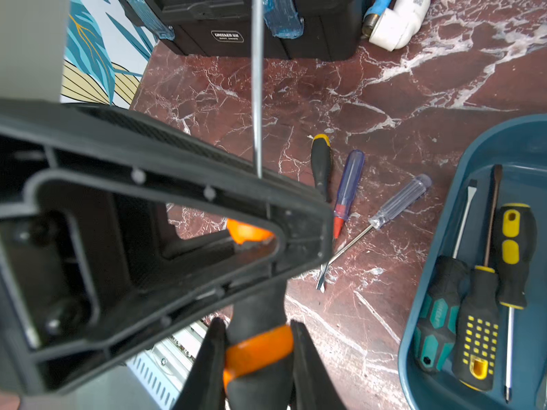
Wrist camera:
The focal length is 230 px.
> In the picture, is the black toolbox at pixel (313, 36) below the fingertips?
No.
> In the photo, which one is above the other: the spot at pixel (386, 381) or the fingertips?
The fingertips appear above the spot at pixel (386, 381) in the photo.
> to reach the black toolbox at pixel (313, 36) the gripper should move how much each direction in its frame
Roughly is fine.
Estimate: 6 cm to the right, 13 cm up and 29 cm forward.
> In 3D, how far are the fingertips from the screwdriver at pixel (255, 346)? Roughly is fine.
The fingertips are 2 cm from the screwdriver at pixel (255, 346).
